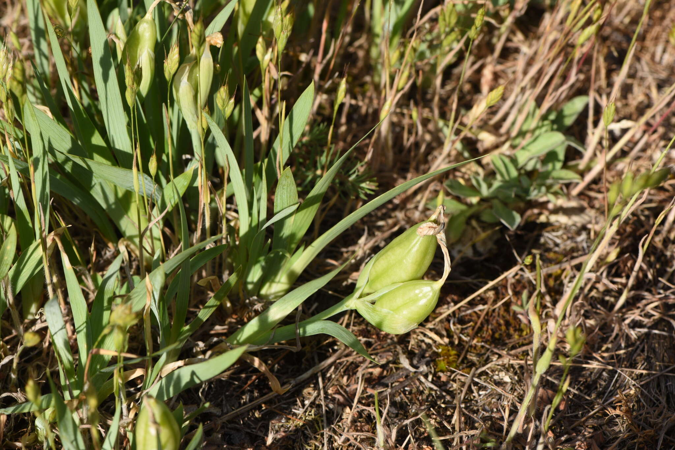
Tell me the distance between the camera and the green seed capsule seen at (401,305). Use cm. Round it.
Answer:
35
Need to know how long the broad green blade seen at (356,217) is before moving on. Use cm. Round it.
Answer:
12
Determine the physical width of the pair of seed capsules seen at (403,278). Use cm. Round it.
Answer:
4
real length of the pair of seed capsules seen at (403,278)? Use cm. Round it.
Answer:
7
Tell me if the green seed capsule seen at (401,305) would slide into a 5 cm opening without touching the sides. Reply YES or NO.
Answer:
YES
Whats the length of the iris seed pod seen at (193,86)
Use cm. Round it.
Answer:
4
